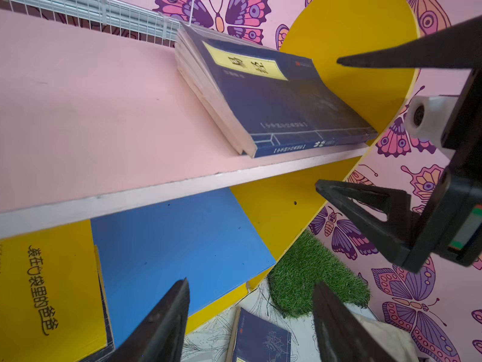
The yellow book near column 37, row 307 should sit in the middle of the final image. Trimming is not allowed, only adding canvas: which side, left or right?
a: right
b: left

b

If the image were flipped left-to-right, on which side of the dark book near column 262, row 92 would the yellow book near column 37, row 307 be, right or left?
a: right
b: left

a

In a NumPy image array indexed as img[row, col] with row 0 at the top, is the row index of the dark book near column 262, row 92 smaller than that of the yellow book near column 37, row 307?
a: no
b: yes

b

